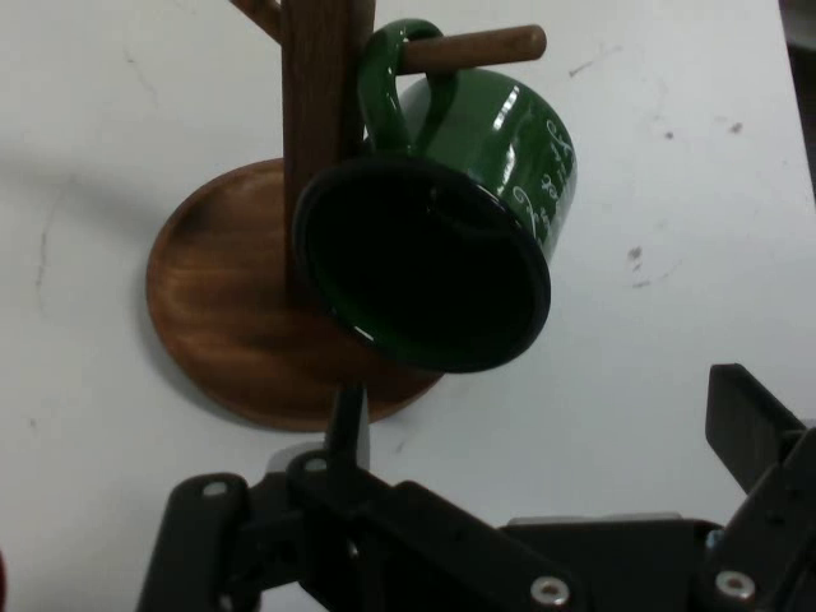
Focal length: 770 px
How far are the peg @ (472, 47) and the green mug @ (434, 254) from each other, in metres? 0.106 meters
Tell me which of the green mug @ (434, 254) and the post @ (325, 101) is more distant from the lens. the green mug
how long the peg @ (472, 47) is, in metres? 0.044 meters
